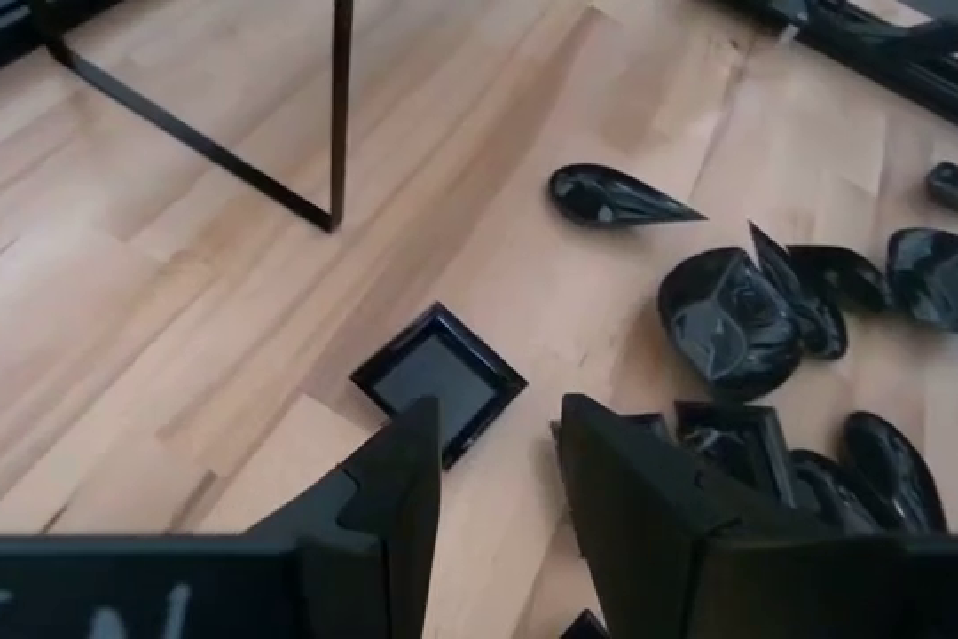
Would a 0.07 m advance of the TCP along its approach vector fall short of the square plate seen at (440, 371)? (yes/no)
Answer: Yes
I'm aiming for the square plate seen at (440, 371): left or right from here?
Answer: left
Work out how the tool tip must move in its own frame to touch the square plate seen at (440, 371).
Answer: 0.017 m to the left, then 0.063 m down, then 0.161 m forward
